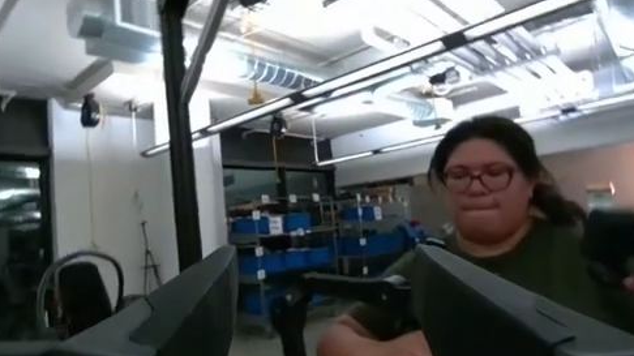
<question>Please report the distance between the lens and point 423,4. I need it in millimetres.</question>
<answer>Roughly 2825 millimetres.</answer>
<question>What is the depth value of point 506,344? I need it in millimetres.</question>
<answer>About 69 millimetres.</answer>
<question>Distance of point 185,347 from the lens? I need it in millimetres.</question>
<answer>It's about 65 millimetres away.</answer>
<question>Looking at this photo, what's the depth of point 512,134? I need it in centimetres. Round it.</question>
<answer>That's 67 centimetres.</answer>
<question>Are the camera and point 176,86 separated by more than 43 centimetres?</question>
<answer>Yes</answer>
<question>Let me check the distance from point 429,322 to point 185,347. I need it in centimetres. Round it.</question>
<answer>They're about 6 centimetres apart.</answer>
